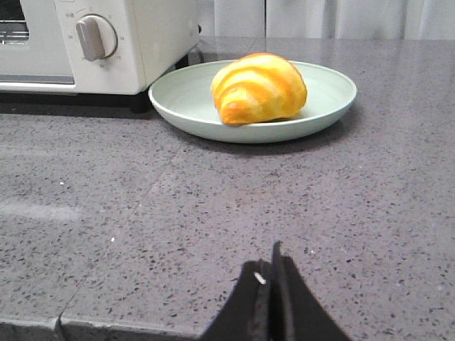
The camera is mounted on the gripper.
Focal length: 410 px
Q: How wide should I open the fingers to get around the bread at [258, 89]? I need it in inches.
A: The estimated width of the bread at [258, 89] is 3.0in.
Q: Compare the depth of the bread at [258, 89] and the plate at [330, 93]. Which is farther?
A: Of the bread at [258, 89] and the plate at [330, 93], the one farther from the camera is the plate.
